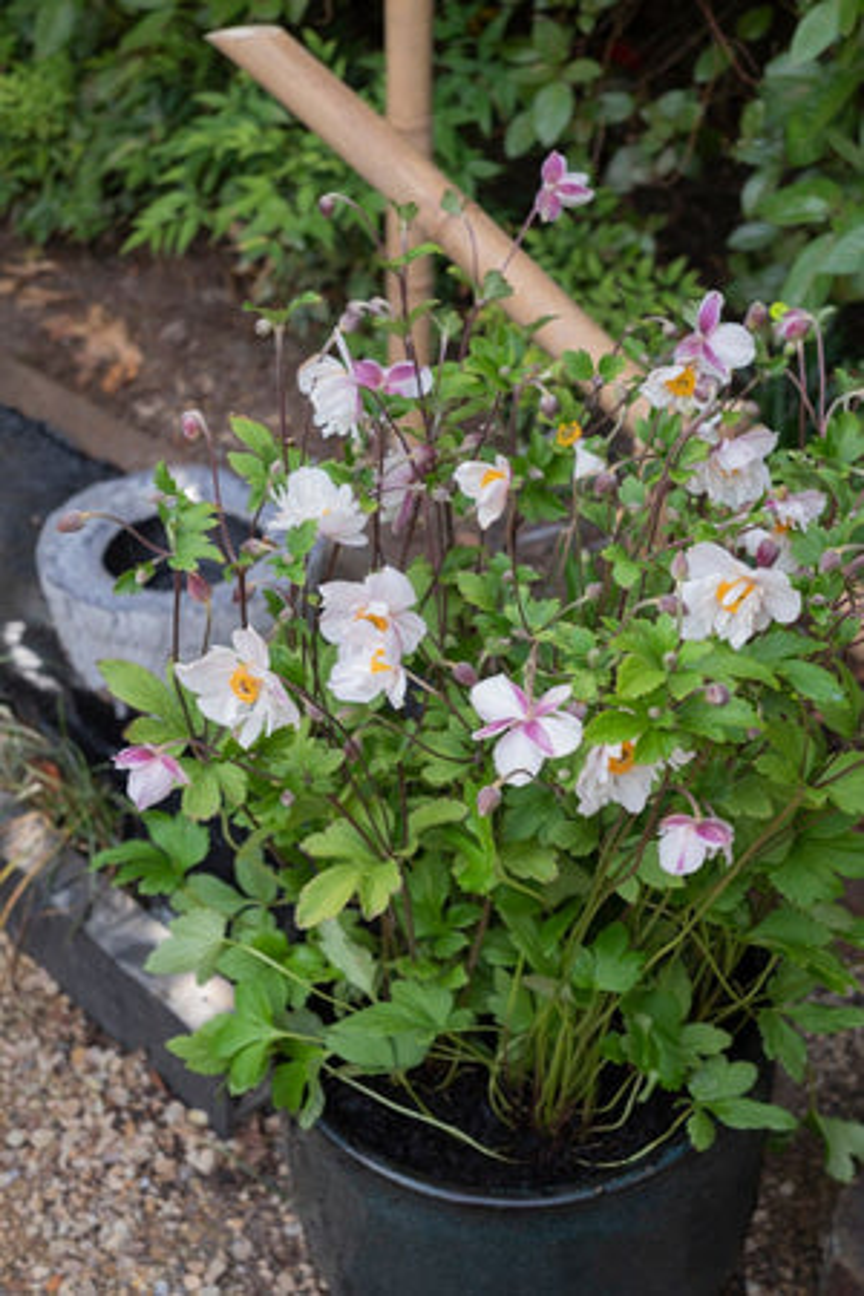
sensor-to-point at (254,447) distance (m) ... 1.6
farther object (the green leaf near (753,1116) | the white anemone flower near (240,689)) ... green leaf
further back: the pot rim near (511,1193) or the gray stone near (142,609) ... gray stone
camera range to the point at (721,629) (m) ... 1.4
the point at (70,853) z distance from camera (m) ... 2.3
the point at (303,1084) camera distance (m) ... 1.8
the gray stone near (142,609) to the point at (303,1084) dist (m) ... 0.7
